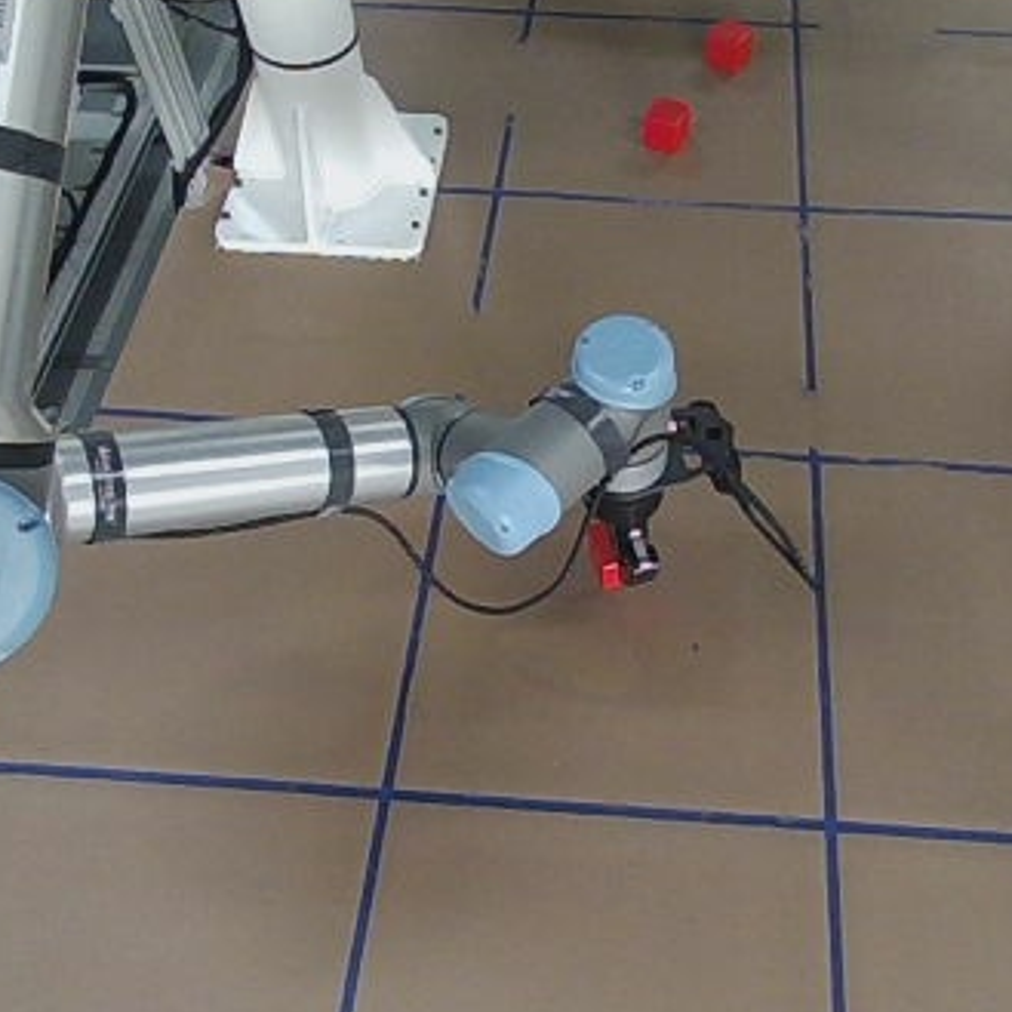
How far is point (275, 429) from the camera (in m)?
0.825
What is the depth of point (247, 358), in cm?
132.0
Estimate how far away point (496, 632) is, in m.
1.119
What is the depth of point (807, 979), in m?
0.933
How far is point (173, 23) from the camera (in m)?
1.322
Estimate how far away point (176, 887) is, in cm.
97.6
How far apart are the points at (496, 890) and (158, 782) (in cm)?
32.6
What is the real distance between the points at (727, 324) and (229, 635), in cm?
65.9
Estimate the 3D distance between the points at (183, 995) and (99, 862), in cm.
14.3
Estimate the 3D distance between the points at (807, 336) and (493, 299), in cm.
37.9
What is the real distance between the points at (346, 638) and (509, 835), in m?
0.256
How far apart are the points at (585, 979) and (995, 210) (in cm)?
106.0
